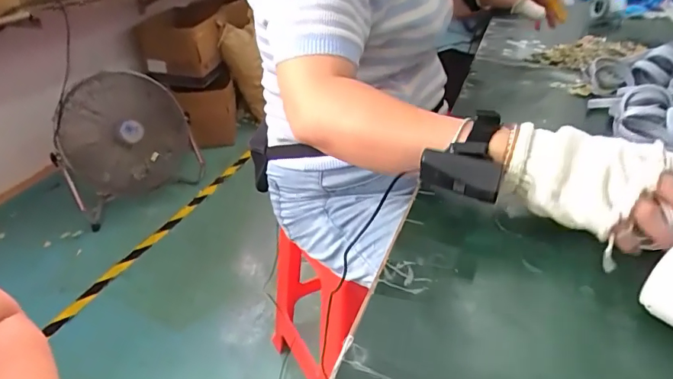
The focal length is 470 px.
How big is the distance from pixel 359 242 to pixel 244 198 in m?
1.237

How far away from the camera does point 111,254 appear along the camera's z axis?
1.630 metres

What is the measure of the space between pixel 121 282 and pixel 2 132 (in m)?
0.606

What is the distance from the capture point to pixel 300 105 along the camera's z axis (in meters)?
0.502

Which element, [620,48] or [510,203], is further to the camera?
[620,48]

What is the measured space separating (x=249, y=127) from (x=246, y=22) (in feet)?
1.751

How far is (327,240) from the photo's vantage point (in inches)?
29.90

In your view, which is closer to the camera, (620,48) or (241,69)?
(620,48)

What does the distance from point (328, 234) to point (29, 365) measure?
49.6 centimetres

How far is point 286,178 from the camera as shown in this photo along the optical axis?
77.1 cm

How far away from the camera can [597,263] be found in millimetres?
386

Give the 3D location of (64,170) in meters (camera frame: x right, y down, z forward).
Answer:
(-0.880, -0.063, 1.522)

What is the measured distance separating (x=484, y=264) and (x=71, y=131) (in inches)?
57.45

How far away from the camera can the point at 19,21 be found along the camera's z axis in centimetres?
121.3

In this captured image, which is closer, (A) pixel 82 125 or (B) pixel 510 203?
(B) pixel 510 203

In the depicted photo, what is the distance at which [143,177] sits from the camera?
1.723m

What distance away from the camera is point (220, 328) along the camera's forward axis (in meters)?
1.344

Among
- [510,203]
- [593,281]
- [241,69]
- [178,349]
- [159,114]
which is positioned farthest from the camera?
[241,69]

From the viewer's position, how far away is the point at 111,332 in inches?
52.79

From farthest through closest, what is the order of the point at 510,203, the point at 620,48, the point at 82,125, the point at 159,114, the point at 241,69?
the point at 241,69, the point at 159,114, the point at 82,125, the point at 620,48, the point at 510,203

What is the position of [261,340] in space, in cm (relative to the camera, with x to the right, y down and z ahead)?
(-20.1, 40.3, 125.9)

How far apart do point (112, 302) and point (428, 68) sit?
120.1 cm

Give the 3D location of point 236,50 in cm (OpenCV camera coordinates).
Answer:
(-40.4, -56.1, 189.4)
